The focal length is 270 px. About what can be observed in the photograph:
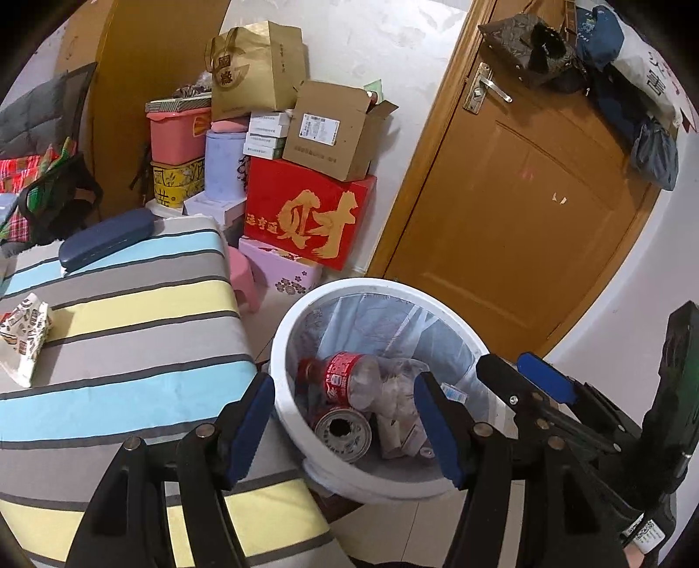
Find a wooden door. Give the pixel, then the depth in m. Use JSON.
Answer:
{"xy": [524, 196], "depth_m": 0.644}

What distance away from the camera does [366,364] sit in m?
0.260

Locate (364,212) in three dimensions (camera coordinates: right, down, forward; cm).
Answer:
(5.6, -30.1, 82.0)

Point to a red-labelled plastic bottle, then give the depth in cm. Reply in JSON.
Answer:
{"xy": [344, 375], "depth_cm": 25.0}

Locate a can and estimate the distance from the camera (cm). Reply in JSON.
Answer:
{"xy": [343, 430], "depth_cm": 20.2}

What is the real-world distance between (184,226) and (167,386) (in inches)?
9.15

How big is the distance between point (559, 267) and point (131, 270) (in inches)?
43.68

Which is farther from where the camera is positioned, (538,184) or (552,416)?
(538,184)

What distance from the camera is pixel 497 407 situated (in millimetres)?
223

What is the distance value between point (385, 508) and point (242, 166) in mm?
1084

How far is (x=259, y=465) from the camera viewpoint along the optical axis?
0.147 m

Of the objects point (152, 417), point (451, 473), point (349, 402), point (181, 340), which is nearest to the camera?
point (451, 473)

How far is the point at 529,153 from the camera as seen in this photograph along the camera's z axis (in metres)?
0.558

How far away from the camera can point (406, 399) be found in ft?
0.822

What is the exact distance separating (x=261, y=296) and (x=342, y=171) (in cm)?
52.4

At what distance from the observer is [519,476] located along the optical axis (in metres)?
0.060

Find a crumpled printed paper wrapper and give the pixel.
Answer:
(26, 336)

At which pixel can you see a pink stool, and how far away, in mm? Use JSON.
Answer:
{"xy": [245, 279], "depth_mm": 774}

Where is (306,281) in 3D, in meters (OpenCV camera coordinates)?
(-0.140, -0.086, 0.915)

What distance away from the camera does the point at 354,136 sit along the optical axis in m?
0.577

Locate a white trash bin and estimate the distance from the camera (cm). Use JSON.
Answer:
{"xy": [288, 331], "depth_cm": 22.6}

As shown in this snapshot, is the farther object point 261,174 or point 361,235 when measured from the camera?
point 361,235

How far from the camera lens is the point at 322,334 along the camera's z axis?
0.313 metres
